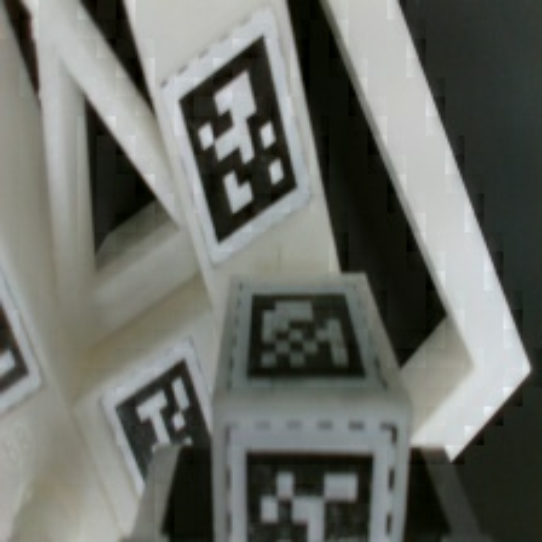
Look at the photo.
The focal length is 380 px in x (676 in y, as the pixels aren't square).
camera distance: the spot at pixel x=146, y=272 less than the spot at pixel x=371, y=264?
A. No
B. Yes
B
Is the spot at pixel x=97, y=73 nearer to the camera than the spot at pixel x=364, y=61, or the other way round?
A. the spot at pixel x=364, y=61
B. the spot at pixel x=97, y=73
B
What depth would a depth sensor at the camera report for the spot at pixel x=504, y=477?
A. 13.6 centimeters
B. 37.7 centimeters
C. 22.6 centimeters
C
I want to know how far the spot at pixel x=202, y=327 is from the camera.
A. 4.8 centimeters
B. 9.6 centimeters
B
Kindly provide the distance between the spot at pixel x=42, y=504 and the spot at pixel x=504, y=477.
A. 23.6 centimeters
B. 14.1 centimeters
A
